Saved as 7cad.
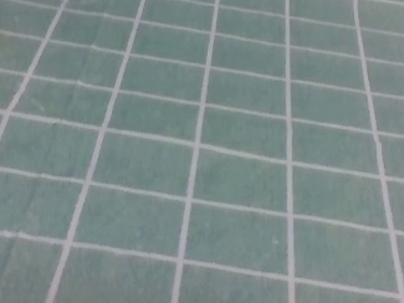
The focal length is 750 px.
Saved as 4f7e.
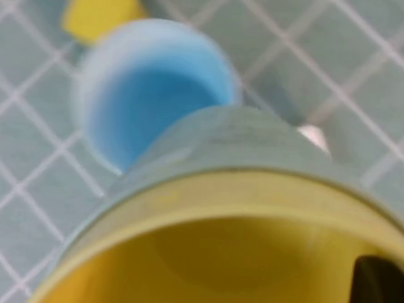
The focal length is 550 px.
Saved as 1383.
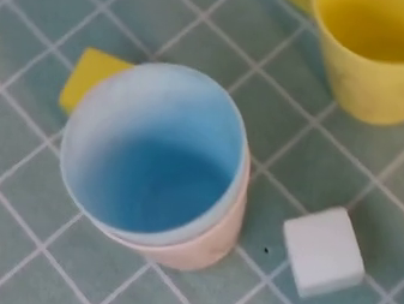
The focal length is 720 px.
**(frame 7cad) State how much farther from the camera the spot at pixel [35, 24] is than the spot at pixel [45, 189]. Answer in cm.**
9.0

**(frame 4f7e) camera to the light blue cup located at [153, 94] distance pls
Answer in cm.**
32.1

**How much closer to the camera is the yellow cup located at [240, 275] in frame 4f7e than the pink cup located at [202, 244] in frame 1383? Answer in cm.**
13.9

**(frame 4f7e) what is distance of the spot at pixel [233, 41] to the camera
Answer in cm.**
34.9

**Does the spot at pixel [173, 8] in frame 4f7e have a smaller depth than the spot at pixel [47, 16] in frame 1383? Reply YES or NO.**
YES

